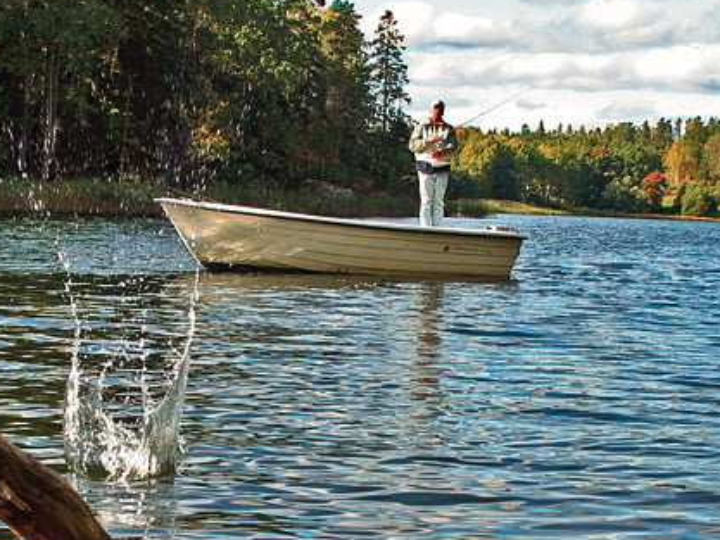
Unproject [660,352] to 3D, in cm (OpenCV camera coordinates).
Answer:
(352, 97, 1623)

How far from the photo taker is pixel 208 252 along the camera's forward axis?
27.4 metres

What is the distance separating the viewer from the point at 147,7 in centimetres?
6667

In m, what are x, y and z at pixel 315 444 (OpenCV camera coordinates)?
(-0.31, 1.20, 9.73)

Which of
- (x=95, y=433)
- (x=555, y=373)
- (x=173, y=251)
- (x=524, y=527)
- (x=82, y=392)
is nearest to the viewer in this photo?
(x=524, y=527)

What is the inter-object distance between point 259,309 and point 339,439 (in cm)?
1045

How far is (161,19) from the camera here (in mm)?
67279

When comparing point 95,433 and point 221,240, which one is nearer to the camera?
point 95,433

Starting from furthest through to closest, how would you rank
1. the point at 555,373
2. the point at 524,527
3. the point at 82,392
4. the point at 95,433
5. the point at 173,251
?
the point at 173,251 → the point at 555,373 → the point at 82,392 → the point at 95,433 → the point at 524,527

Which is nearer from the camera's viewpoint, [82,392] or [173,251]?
[82,392]

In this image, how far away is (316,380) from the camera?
43.1 feet

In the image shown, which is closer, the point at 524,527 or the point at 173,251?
the point at 524,527

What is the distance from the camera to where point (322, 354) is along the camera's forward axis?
15229 millimetres

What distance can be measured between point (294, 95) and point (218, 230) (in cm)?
5501

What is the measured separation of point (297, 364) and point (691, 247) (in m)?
47.8

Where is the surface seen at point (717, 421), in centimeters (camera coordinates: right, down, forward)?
(285, 121, 1097)

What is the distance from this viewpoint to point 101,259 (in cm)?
2979

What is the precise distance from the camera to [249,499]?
7.89 meters

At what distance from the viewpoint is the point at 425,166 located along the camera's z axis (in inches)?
992

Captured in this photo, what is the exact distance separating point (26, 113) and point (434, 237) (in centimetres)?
3807

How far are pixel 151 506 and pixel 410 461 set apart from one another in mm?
2079

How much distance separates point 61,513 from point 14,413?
5007 mm

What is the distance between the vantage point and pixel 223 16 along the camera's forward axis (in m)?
70.4
